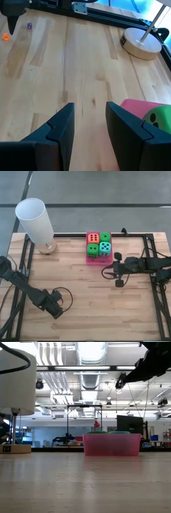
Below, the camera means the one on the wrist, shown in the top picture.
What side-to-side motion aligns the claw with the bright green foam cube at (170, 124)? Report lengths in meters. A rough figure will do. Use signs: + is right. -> 0.14
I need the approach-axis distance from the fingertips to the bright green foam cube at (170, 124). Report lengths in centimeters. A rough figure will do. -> 12
